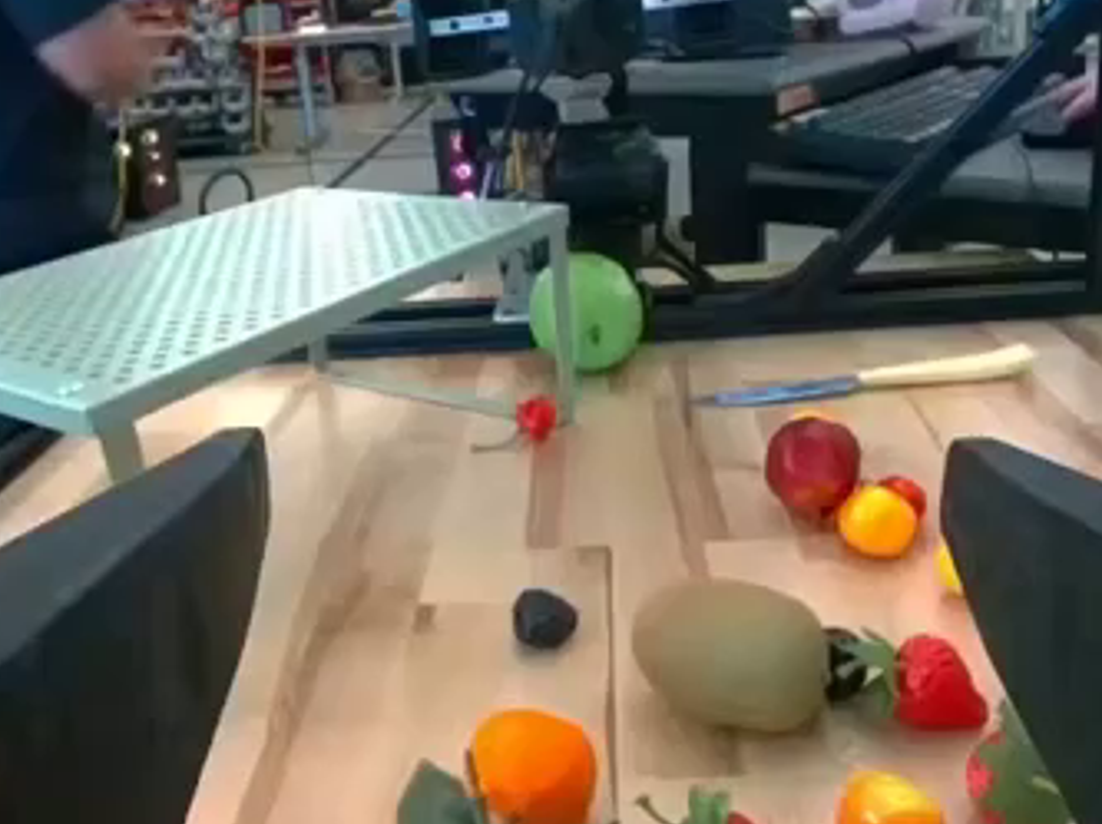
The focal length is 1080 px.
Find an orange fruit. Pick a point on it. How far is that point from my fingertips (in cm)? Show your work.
Where the fingertips would meet: at (611, 478), depth ≈ 11.0 cm
Orange fruit: at (537, 762), depth ≈ 34.4 cm
Ahead = object depth − fingertip depth = 34.4 − 11.0 = 23.4 cm
Right of the fingertips ≈ -0.2 cm
Down from the fingertips ≈ 13.3 cm
Distance = √(ahead² + right² + down²) = √(23.4² + (-0.2)² + 13.3²) = 26.9 cm
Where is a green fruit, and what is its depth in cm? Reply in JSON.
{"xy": [603, 286], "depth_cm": 69.9}
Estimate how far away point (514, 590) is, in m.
0.48
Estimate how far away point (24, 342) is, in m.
0.40
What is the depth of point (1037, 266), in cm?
77.3
